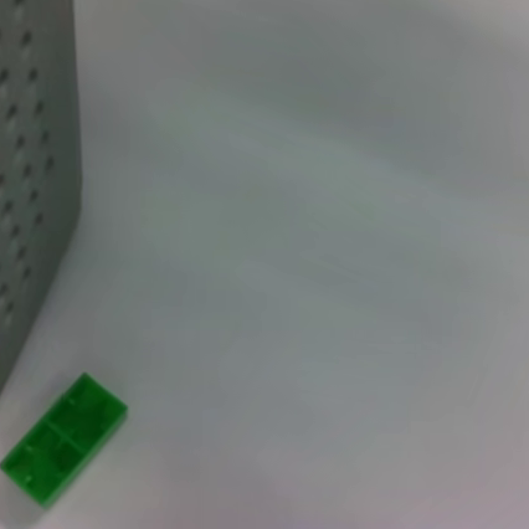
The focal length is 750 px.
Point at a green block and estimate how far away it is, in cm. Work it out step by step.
Position in the image: (80, 422)
Edges: (41, 419), (88, 460)
Size in pixels = sqrt((88 - 41)^2 + (460 - 419)^2) = 62 px
True size ≈ 1.7 cm
Distance from the camera = focal length * true size / size in pixels = 750 * 1.7 / 62 = 20.6 cm
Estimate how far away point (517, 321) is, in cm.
23.4
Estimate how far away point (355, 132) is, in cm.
26.5
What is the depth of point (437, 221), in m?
0.250
